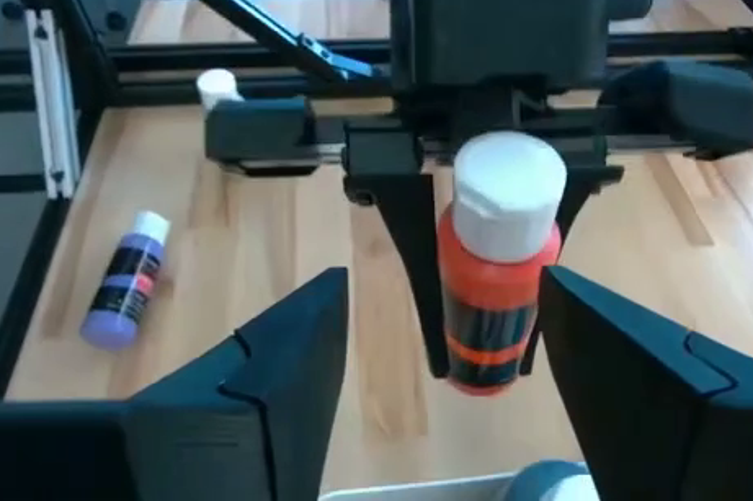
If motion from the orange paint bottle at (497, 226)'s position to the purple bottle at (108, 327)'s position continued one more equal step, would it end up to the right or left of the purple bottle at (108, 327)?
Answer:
Left.
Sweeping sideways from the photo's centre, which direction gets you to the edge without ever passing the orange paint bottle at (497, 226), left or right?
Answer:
Left.
